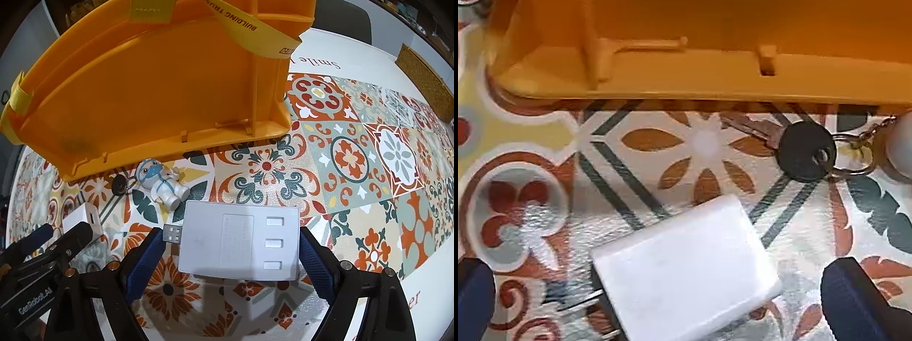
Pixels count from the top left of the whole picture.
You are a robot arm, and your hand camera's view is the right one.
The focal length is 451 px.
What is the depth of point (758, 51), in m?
0.157
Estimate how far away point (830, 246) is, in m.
0.149
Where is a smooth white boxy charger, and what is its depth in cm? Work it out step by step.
Location: (685, 287)
Opposite edges: (655, 222), (713, 333)
Size in pixels = sqrt((713 - 655)**2 + (333 - 222)**2) = 125 px
True size ~ 3.5 cm
Depth = focal length * true size / size in pixels = 451 * 3.5 / 125 = 12.6 cm
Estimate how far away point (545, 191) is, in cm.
14.9
